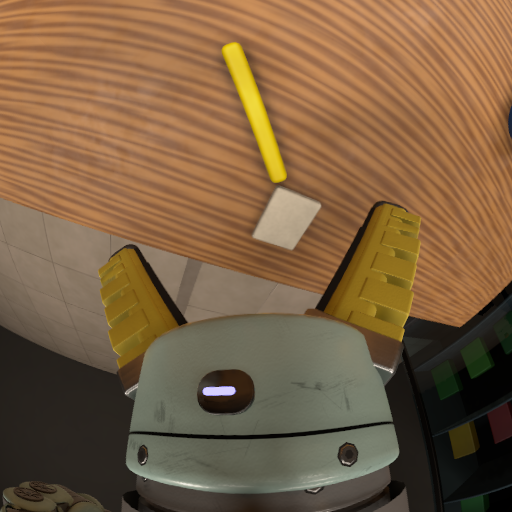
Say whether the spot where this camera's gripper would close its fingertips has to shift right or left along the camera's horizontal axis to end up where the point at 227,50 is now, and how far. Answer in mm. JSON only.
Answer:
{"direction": "left", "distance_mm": 28}

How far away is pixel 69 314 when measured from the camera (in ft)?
6.763

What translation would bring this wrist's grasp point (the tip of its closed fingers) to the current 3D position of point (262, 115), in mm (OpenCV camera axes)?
(8, -148, 117)

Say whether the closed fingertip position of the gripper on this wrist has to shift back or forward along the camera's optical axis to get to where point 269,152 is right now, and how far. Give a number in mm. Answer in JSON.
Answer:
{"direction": "forward", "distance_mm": 147}

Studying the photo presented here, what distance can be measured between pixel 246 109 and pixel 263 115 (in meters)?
0.020

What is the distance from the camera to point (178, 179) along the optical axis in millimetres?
302

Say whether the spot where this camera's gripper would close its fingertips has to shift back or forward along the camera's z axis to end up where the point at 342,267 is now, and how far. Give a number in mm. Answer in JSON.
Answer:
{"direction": "back", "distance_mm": 41}

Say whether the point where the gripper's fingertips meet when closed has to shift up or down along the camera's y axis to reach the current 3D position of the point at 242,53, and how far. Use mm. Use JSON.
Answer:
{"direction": "up", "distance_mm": 202}

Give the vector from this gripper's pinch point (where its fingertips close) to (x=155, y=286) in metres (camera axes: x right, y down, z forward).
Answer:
(-0.038, 0.017, -0.031)

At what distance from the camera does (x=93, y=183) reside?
29.3 centimetres

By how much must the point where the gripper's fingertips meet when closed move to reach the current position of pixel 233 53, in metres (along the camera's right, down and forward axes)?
(-0.022, -0.200, 0.068)

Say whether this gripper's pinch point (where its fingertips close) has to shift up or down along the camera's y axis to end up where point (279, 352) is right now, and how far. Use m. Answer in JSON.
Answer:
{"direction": "down", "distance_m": 0.022}

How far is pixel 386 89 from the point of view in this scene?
8.60 inches

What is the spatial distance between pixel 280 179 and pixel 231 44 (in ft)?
0.561

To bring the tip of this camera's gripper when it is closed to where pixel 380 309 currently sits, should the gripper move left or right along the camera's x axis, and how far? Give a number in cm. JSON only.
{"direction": "right", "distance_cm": 3.6}

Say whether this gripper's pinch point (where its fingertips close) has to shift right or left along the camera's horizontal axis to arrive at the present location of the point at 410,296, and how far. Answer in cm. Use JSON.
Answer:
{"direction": "right", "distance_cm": 4.5}

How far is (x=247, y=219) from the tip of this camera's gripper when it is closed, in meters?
0.236

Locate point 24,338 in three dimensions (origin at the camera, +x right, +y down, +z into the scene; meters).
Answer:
(-4.059, 1.446, 2.719)

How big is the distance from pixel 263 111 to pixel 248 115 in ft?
0.056

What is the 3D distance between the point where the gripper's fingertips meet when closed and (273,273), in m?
0.312
